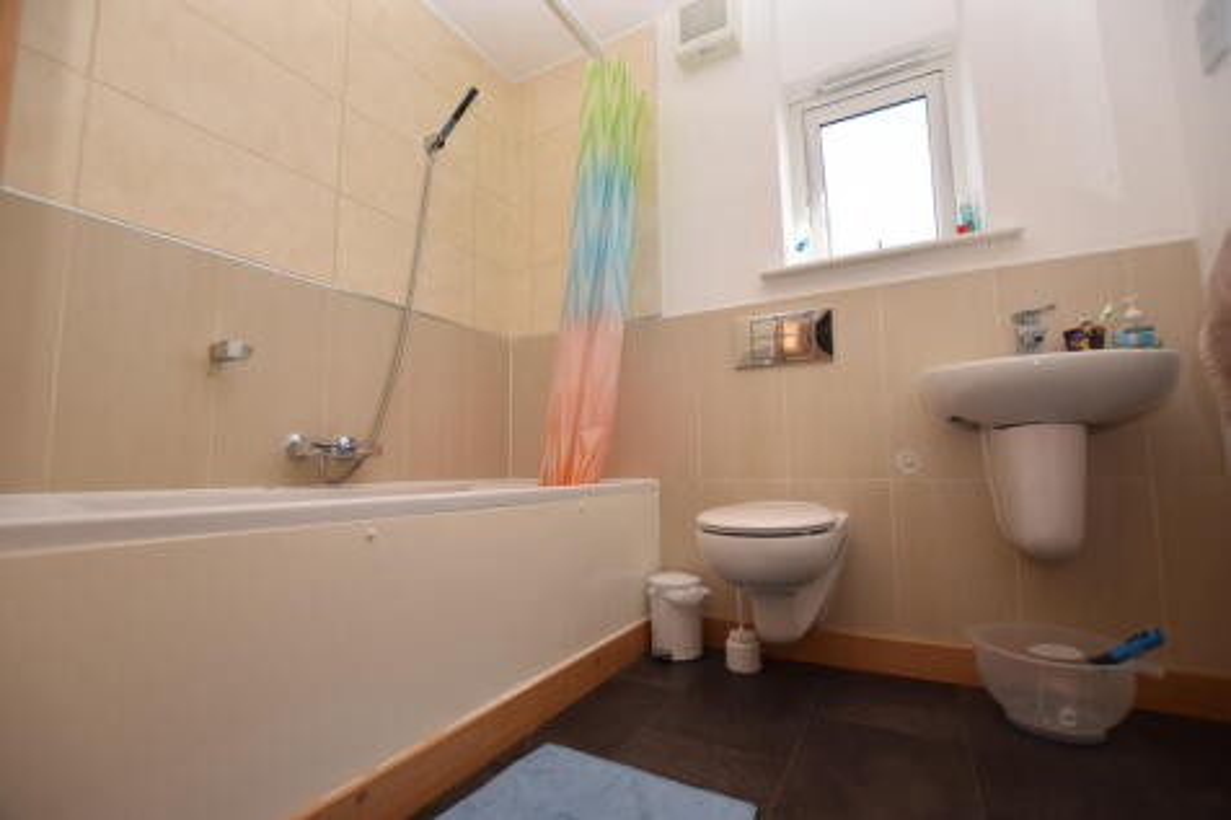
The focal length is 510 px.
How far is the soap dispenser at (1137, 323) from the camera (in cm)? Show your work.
Endpoints: (1132, 296), (1132, 348)
True size ≈ 12.2 cm
Size in the image = 348 - 296 = 52 px
Distance = focal length · true size / size in the image = 510 · 12.2 / 52 = 119.7 cm
